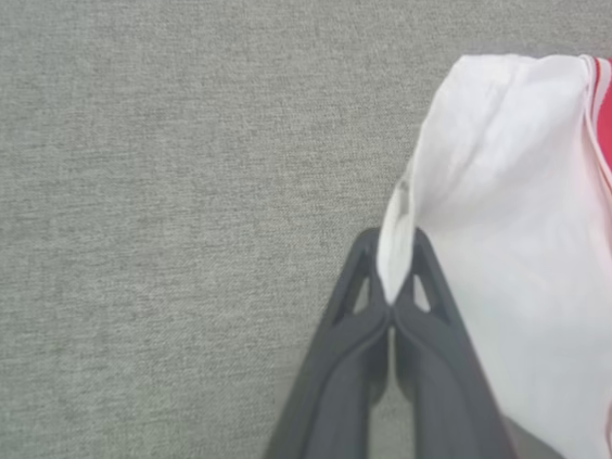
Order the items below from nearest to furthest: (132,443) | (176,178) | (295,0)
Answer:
(132,443) < (176,178) < (295,0)

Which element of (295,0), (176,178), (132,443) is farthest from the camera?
(295,0)

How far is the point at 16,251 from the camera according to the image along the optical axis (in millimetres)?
199

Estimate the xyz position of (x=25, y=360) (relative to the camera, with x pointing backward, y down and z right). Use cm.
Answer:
(-18.6, 4.1, -8.7)

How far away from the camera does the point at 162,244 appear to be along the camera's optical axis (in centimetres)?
20.1

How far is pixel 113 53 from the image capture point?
23.6 centimetres

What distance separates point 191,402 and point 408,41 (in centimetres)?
17.8

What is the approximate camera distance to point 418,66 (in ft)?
0.78

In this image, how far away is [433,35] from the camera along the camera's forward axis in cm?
24.7

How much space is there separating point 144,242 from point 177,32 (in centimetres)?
10.0

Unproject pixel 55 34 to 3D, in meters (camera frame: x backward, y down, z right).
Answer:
(-0.240, -0.083, -0.104)

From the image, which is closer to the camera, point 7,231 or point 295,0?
point 7,231

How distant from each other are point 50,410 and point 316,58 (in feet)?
0.54

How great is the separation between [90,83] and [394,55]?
5.04 inches

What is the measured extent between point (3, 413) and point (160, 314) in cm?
5.2

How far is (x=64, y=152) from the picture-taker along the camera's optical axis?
21.4 cm

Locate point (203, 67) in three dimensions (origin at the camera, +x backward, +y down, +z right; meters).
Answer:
(-0.233, -0.069, -0.043)

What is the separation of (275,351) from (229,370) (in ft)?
0.05

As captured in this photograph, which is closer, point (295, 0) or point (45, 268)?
point (45, 268)

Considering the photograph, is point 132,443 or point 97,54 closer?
point 132,443

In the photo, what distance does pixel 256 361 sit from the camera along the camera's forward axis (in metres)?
0.19

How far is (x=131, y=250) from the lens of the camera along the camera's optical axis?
0.656 feet

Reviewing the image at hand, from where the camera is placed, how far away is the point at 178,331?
0.622 feet
